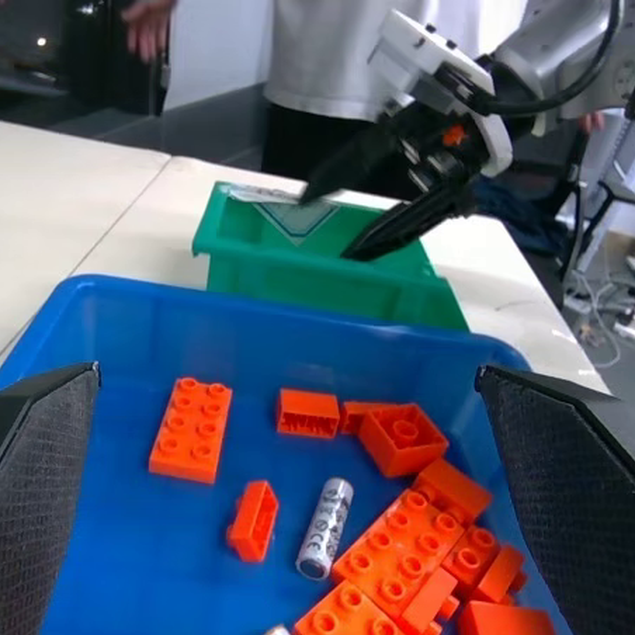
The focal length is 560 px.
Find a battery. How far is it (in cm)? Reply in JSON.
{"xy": [318, 551], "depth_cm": 21.9}
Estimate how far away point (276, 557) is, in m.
0.228
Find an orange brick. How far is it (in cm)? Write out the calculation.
Pixel: (190, 436)
Endpoints: (162, 423), (222, 435)
Size in the image = √((222 - 162)² + (435 - 423)²) = 61 px
Physical size ≈ 3.0 cm
Depth = focal length · physical size / size in the image = 560 · 3.0 / 61 = 27.5 cm
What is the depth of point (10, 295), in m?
0.370
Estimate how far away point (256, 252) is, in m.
0.287
